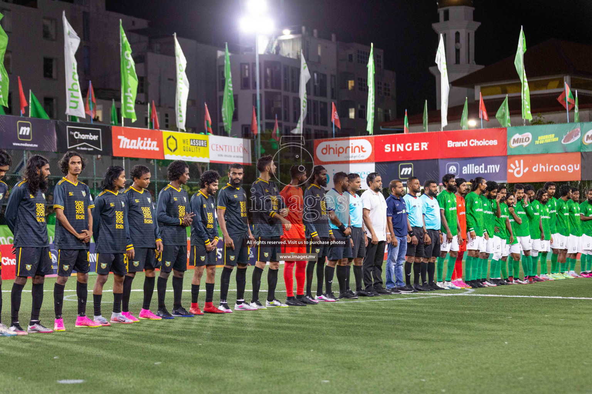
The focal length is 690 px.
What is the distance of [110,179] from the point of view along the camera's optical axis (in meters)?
9.17

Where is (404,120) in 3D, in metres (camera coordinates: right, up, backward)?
(7.36, 5.19, -46.53)

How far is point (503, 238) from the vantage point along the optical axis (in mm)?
14305

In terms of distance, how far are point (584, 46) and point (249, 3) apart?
1342 inches

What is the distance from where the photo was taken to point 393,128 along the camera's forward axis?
48.8 meters

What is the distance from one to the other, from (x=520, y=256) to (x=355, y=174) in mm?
5582

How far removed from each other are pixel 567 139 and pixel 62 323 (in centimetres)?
1922

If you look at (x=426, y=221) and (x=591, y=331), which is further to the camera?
(x=426, y=221)

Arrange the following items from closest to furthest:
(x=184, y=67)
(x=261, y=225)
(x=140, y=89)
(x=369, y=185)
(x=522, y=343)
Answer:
(x=522, y=343) < (x=261, y=225) < (x=369, y=185) < (x=184, y=67) < (x=140, y=89)

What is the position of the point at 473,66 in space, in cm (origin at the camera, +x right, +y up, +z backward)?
(1613, 1185, -6231)

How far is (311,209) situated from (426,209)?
11.3ft

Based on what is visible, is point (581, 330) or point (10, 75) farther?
point (10, 75)

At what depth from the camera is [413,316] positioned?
29.9 ft

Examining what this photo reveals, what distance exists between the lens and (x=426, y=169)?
83.1 feet

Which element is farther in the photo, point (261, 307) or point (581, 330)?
point (261, 307)

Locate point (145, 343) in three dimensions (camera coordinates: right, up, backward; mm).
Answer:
(-1600, -1559, -7293)

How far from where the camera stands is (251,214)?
12.1 meters

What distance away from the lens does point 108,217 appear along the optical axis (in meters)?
9.12

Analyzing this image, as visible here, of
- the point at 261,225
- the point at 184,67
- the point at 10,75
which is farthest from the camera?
the point at 10,75

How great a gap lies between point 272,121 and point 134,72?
4401 cm

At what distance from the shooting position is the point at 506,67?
4916 centimetres

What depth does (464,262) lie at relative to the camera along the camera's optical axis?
22.4 m

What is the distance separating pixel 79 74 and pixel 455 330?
53.8 metres
